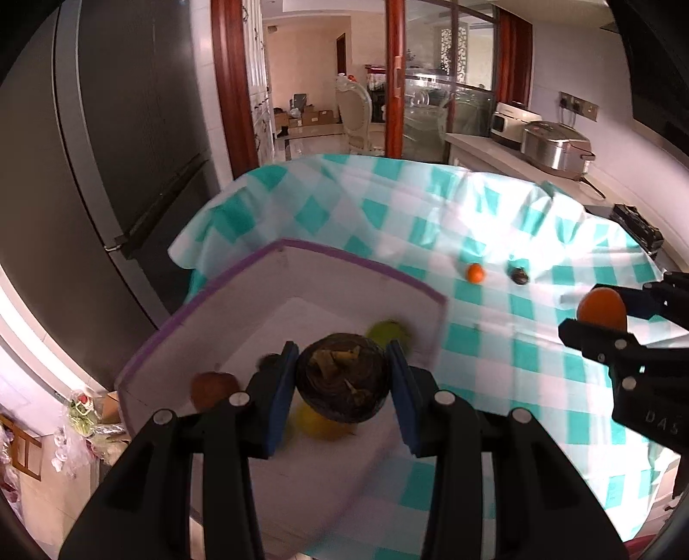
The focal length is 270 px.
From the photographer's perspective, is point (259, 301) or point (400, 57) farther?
point (400, 57)

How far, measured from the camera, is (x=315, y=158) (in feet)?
1.622

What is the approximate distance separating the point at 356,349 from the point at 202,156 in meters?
1.089

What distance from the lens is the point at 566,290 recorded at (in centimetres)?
40.4

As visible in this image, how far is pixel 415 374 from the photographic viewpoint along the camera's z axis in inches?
3.62

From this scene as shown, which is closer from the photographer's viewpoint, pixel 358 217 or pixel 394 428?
pixel 394 428

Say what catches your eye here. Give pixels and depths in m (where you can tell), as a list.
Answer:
- steel cooker [555,148]
- dark fridge [128,150]
- dark brown mangosteen [343,383]: 0.096 m
- purple box [370,262]: 0.322 m

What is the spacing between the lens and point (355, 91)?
1720 millimetres

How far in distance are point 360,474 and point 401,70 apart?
1.400 m

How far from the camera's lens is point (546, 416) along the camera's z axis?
10.05 inches

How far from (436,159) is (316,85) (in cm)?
447.6

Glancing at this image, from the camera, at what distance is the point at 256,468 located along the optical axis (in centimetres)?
23.7

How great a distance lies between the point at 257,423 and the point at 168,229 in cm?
68.4

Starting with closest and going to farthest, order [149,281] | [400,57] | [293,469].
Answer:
[293,469]
[149,281]
[400,57]

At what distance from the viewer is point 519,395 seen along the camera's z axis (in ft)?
0.945

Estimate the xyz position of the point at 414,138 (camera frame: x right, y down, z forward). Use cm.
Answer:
(46.9, -95.2, 152.1)

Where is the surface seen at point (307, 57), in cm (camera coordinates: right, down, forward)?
(-69.9, -444.9, 378.3)

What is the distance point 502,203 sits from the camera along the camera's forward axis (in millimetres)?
450
